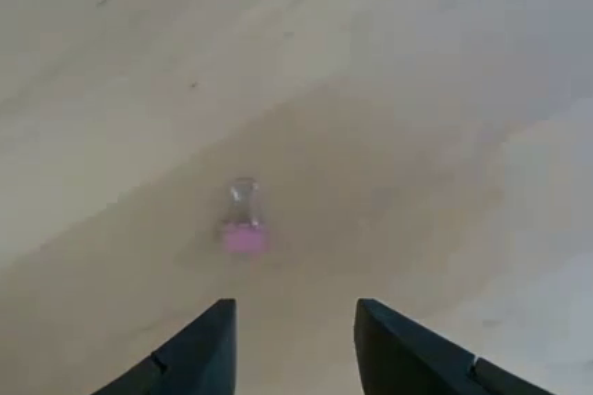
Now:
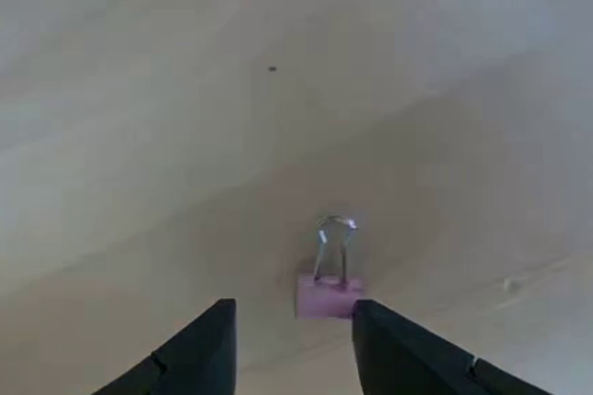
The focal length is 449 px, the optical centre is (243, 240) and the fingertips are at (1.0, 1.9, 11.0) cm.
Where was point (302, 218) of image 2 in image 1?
[221, 184]
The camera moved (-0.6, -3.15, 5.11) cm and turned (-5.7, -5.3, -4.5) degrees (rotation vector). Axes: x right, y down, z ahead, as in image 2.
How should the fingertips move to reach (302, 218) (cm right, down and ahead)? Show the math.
In image 1: (221, 184)
Lens distortion: small
Without the rotation = (221, 184) rotated by (5.7, 5.3, 4.5) degrees = (269, 138)
Shift in y = 138 − 218 = -80 px
Pixels from centre = 138 − 240 = -102 px
Depth = (focal length × move down − pixels from centre × move ahead) / shift = (449 × (-3.15) − (-102) × 5.11) / (-80) = (-1414.35 − (-521.22)) / (-80) = -893.13 / (-80) = 11.2 cm
Right of the camera = (x − centre x) × depth / focal length = (302 − 243) × 11.2 / 449 = 1.5 cm
Down from the camera = (y − centre y) × depth / focal length = (218 − 240) × 11.2 / 449 = -0.5 cm
From the fingertips = (right, down, depth) − fingertips = (1.5, -0.5, 11.2) − (1.0, 1.9, 11.0) = (0.5, -2.4, 0.2) cm
Would the fingertips close on that exact spot? no
